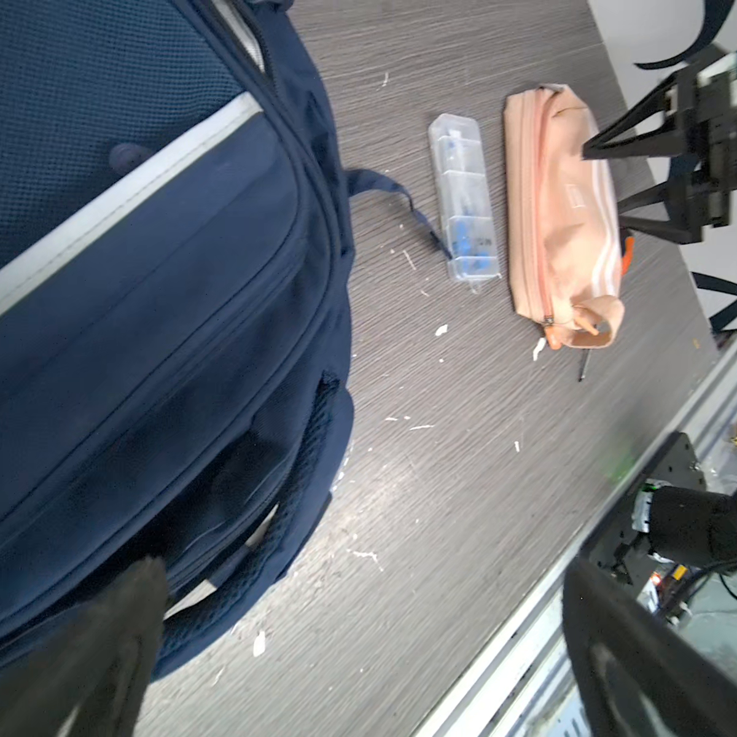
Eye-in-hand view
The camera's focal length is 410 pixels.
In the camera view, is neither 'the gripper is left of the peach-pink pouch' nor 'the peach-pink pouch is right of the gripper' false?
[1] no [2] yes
[2] yes
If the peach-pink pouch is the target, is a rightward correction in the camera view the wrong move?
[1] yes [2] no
[2] no
